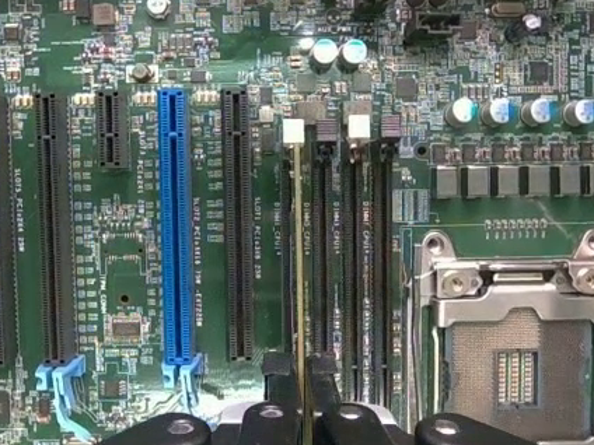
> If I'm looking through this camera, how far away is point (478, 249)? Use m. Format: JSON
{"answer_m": 0.194}
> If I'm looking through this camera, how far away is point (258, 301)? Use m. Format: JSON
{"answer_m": 0.191}
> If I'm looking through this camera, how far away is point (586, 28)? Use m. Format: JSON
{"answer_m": 0.191}
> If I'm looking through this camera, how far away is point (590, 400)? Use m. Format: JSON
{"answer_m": 0.198}
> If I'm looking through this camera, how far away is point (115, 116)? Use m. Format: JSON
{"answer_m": 0.174}
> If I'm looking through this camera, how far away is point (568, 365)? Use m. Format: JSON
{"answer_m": 0.196}
